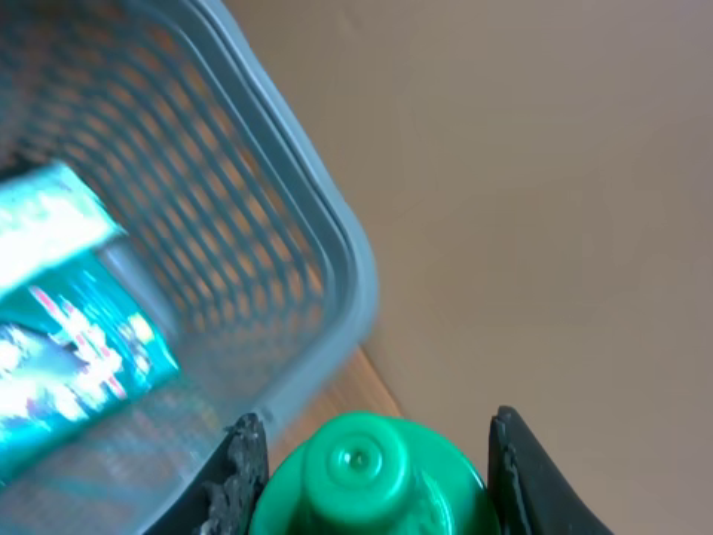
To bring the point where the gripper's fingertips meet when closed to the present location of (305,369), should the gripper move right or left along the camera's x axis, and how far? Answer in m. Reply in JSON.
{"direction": "left", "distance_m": 0.038}

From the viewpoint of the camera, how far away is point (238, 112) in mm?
358

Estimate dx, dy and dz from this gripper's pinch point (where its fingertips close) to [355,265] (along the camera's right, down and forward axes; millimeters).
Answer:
(-6, -36, 263)

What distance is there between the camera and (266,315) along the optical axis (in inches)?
16.51

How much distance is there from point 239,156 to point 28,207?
0.20 m

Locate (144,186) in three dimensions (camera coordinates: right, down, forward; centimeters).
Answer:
(-18.6, -7.2, 44.1)

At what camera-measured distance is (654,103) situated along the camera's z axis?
39.1 cm

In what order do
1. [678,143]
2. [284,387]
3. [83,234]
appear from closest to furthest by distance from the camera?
1. [284,387]
2. [678,143]
3. [83,234]

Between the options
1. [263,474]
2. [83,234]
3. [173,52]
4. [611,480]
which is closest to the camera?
[263,474]

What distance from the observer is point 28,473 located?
38.0cm

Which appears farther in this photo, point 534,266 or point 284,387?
point 534,266

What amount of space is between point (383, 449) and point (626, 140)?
0.44m

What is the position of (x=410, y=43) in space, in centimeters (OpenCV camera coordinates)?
(5.6, -22.8, 48.8)

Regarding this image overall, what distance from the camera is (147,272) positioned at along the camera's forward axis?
490 millimetres

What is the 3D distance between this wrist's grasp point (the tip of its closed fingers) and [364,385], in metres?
0.63

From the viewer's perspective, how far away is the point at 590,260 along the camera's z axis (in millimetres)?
484

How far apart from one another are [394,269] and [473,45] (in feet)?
0.95

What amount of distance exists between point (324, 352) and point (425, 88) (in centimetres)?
32.0

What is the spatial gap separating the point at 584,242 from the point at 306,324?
0.988 feet

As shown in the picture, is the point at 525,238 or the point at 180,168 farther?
the point at 525,238

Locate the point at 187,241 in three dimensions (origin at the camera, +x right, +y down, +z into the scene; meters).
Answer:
(-0.151, -0.023, 0.447)

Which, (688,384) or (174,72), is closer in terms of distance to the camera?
(174,72)

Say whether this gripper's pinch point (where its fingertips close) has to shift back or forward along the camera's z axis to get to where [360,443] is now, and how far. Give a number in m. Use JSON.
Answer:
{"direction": "back", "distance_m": 0.018}

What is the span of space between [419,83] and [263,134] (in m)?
0.22

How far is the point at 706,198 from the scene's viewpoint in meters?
0.40

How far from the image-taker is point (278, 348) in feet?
1.20

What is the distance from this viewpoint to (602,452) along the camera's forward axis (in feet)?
1.92
